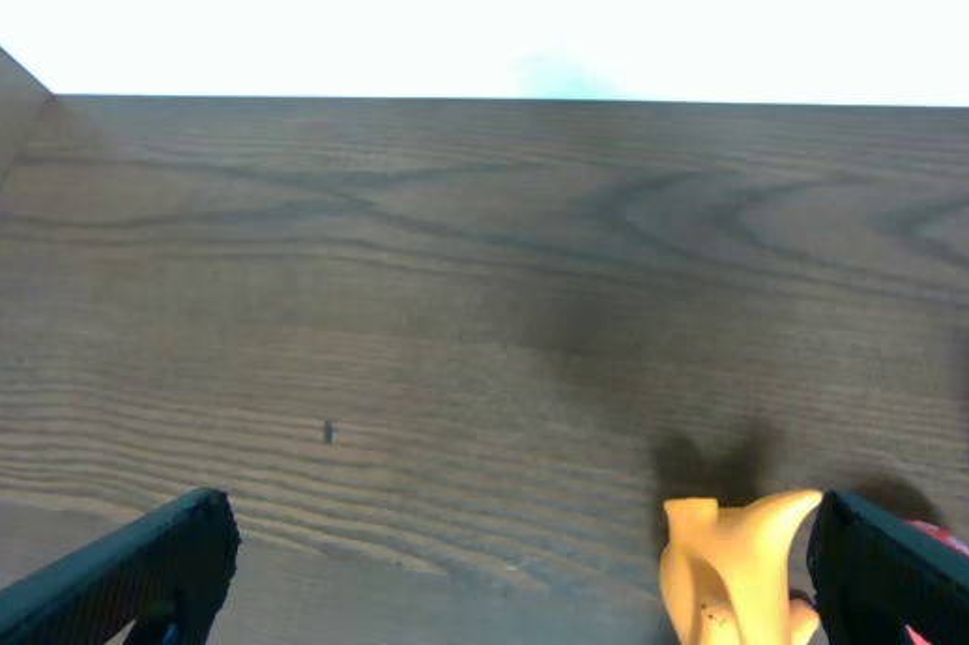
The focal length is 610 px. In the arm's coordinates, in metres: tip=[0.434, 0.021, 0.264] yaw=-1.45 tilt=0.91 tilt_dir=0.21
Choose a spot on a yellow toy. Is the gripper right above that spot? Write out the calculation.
Yellow toy: at (724, 559)
Where the gripper would land: (565, 580)
Gap right in the picture ≈ 0.075 m
Gap up in the picture ≈ 0.006 m
Picture right, in the arm's axes = (cos(yaw), sin(yaw)) = (cos(-1.45), sin(-1.45)) = (0.121, -0.993)
Picture up, in the arm's axes = (-sin(yaw), cos(yaw)) = (0.993, 0.121)
Move = gap right * picture right + gap up * picture up = 0.075 * (0.121, -0.993) + 0.006 * (0.993, 0.121) = (0.015, -0.074) m
Goal = tip + move = (0.434, 0.021) + (0.015, -0.074) = (0.449, -0.053) m
Length of the move = sqrt(0.015^2 + (-0.074)^2) = 0.076 m
Lined up (within 0.02 m)? 0.076 >= 0.02, so no
